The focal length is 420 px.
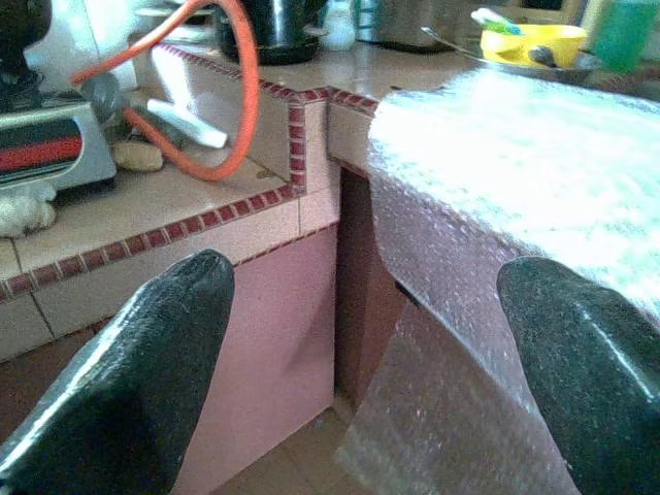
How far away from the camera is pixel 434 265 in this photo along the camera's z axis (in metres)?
0.41

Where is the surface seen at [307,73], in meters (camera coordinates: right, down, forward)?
(-0.028, -0.212, 0.523)

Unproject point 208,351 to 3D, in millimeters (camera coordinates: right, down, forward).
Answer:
(-25, 22, 84)

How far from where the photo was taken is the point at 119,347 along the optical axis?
0.06m

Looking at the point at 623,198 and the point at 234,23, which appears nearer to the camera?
the point at 623,198

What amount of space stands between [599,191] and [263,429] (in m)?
0.75

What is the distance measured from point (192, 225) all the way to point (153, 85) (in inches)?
18.88

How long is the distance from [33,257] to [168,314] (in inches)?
14.29

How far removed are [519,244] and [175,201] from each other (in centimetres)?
33.5

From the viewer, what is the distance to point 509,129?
318 millimetres

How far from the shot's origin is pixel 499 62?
1.574 ft

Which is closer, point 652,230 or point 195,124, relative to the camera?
point 652,230

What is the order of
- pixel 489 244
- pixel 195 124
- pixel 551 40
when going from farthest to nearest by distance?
pixel 195 124
pixel 551 40
pixel 489 244

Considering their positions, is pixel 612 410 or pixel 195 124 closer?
pixel 612 410

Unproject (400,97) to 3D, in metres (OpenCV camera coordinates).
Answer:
(0.066, -0.136, 0.390)

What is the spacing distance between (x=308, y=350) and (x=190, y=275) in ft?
2.39

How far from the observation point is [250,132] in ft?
1.42

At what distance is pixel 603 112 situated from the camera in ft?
1.14

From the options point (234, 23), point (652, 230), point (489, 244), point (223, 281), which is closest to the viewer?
point (223, 281)

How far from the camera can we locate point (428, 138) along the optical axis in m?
0.35

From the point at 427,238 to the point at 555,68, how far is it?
24.7 cm

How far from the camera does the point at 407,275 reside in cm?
47.4

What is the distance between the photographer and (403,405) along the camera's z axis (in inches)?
22.60
